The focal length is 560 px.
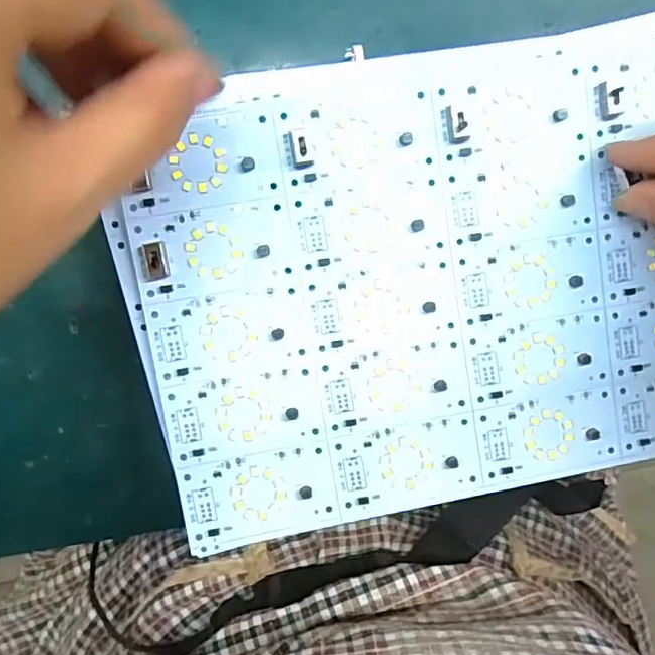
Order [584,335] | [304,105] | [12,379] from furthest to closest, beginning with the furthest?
[12,379] → [584,335] → [304,105]

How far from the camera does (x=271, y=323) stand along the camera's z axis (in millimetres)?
216

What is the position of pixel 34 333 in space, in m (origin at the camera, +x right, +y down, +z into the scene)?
(-0.138, 0.003, 0.263)

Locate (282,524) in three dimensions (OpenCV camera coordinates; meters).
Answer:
(-0.018, 0.078, 0.224)

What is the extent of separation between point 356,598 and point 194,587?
89 millimetres

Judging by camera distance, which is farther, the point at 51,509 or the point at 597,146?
the point at 51,509

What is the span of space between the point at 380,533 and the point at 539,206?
0.183 metres

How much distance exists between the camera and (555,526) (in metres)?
0.336

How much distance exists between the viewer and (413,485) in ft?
0.749

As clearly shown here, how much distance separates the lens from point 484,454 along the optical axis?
0.757 ft

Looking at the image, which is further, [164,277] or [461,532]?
[461,532]

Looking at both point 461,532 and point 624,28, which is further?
point 461,532

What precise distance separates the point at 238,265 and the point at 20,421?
14.8 cm

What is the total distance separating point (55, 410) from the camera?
273mm

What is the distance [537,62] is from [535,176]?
0.043m

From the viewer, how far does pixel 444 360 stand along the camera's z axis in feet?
0.739

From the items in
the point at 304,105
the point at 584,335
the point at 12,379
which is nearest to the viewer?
the point at 304,105

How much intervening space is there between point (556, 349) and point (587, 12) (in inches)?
6.68

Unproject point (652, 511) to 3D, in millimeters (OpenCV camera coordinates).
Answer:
(740, 418, 1293)

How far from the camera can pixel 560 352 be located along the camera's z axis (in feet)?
0.754

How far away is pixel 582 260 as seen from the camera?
226mm

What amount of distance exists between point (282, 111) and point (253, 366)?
3.78 inches

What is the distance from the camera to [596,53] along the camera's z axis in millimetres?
216
